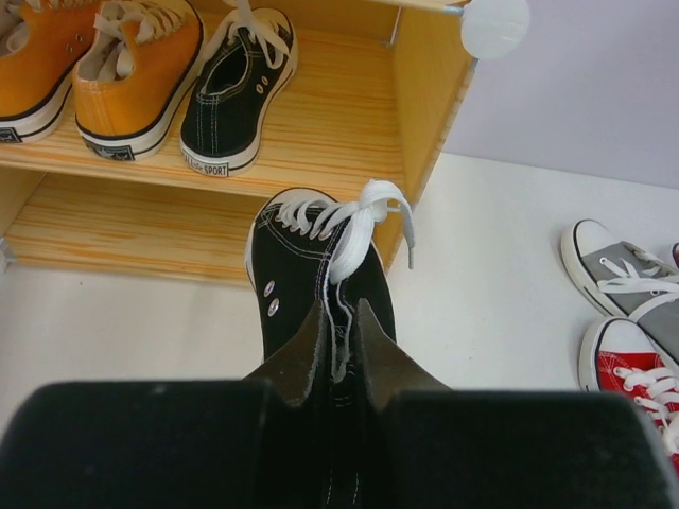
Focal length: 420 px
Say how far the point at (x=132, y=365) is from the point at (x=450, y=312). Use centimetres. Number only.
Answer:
34.7
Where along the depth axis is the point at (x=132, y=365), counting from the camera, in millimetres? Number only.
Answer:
399
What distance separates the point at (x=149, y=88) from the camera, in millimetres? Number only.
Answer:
348
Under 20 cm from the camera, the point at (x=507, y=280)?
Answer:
No
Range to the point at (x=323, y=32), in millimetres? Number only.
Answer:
521
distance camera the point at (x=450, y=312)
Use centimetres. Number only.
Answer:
49.5
